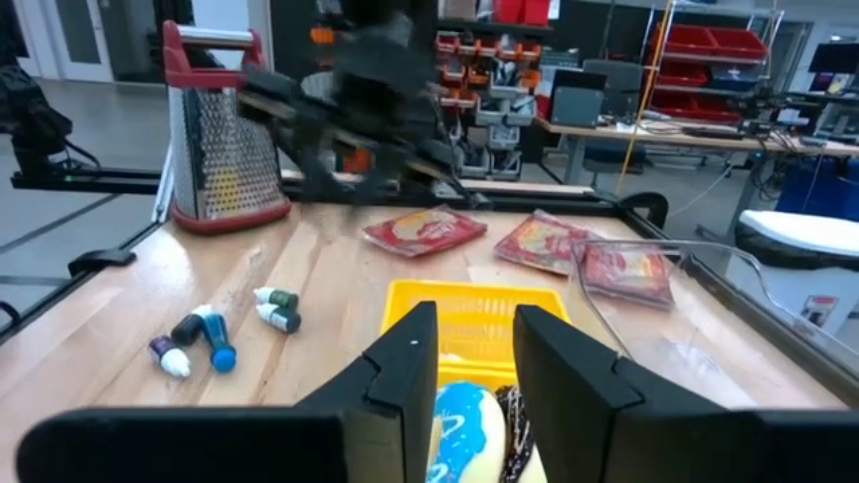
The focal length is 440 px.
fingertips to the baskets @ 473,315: 29 cm.
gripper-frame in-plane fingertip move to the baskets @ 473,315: 3 cm right, then 14 cm down.
